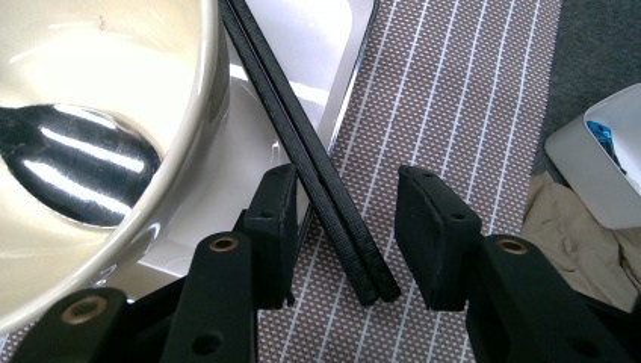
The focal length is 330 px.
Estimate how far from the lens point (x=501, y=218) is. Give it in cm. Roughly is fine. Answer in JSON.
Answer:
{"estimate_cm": 13}
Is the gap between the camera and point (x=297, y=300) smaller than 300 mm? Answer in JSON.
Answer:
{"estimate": true}
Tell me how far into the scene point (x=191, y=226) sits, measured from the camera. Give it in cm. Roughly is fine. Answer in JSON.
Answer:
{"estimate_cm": 13}
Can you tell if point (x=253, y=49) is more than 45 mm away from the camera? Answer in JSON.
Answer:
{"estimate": true}
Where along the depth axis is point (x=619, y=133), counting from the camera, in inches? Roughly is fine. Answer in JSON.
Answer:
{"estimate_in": 30}
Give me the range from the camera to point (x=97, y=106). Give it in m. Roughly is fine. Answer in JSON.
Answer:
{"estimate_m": 0.13}
